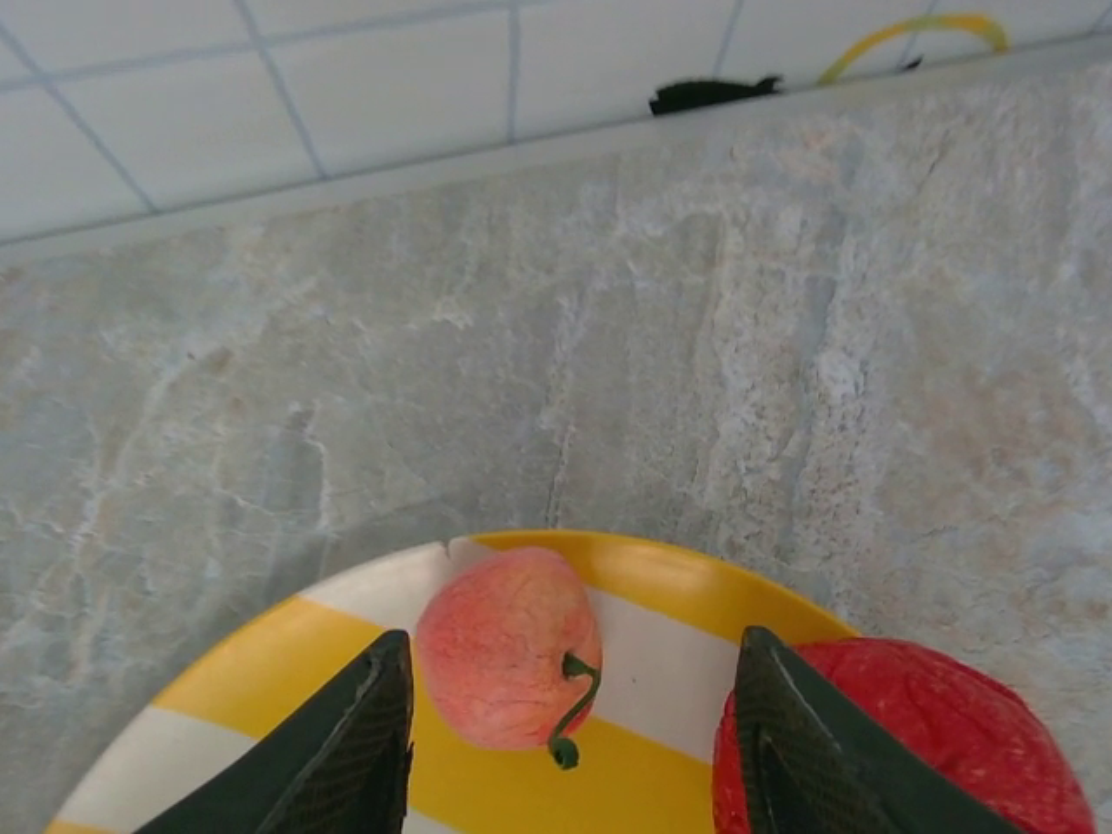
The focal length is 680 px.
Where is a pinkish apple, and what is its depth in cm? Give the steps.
Pixel: (509, 648)
Edge pixels: (509, 549), (509, 749)
Size in pixels = 749 - 549 = 200 px
Real size ≈ 4.0 cm
Depth = focal length · real size / size in pixels = 680 · 4.0 / 200 = 13.6 cm
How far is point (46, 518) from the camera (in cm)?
18.6
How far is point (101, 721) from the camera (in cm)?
17.1
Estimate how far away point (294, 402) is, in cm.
19.6
